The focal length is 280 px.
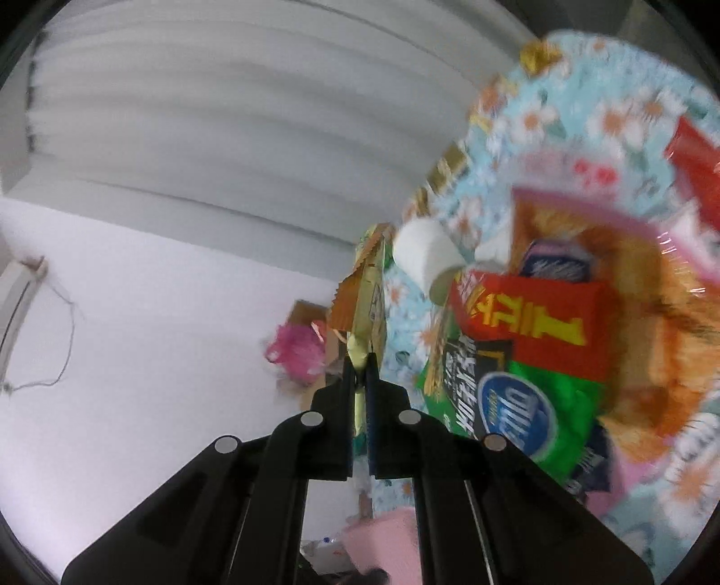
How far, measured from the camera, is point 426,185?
0.381 metres

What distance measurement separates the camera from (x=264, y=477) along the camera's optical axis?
5.4cm

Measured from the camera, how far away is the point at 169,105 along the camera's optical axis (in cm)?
65.2

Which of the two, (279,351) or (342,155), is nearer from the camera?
(342,155)

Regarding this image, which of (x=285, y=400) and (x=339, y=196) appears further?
(x=285, y=400)

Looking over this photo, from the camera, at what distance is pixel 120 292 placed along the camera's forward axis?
0.994 m

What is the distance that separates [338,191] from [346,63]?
54.8cm

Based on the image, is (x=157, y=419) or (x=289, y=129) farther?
(x=157, y=419)

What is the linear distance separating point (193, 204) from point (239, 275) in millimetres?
417

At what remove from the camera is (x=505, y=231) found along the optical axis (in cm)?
23.4

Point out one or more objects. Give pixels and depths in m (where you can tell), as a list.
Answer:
- yellow-orange wrapper (367, 293): 0.121 m
- white cup (425, 256): 0.272 m
- green snack bag (508, 396)

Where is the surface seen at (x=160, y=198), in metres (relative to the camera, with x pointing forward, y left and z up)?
(0.968, 0.906, 0.450)

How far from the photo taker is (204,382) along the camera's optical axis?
1.185 m

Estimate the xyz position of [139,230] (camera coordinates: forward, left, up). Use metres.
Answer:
(0.870, 0.928, 0.282)

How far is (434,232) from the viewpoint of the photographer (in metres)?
0.286

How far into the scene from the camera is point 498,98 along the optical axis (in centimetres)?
25.2

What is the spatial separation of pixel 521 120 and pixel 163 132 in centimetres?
117.0

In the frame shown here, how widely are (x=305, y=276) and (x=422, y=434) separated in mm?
1124
